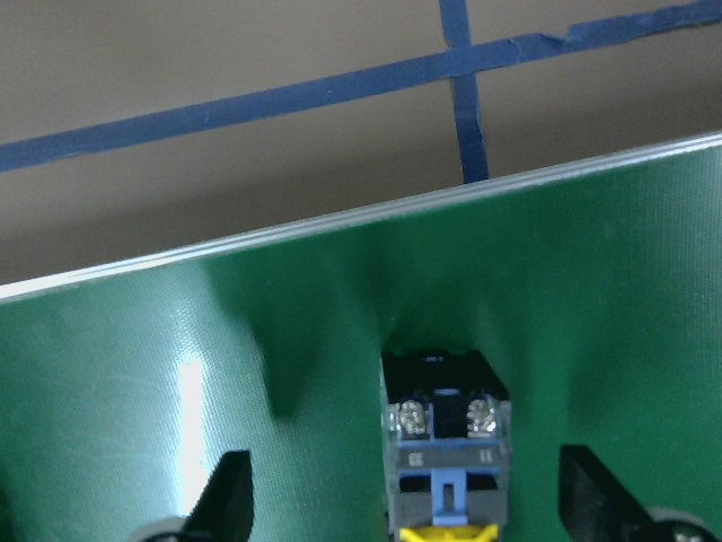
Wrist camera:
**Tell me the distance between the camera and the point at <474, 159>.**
about 20.9 centimeters

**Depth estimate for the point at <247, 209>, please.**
about 21.3 centimeters

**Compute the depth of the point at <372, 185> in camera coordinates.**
about 21.1 centimeters

